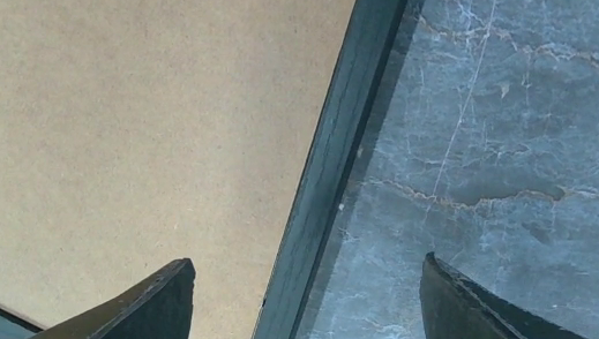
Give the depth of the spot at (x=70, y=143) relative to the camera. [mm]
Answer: roughly 227mm
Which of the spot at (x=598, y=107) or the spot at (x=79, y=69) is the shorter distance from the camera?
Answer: the spot at (x=598, y=107)
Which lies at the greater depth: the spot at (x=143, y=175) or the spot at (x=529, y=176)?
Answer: the spot at (x=143, y=175)
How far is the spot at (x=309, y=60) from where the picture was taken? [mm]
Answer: roughly 191mm
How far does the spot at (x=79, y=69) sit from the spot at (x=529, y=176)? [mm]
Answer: roughly 188mm
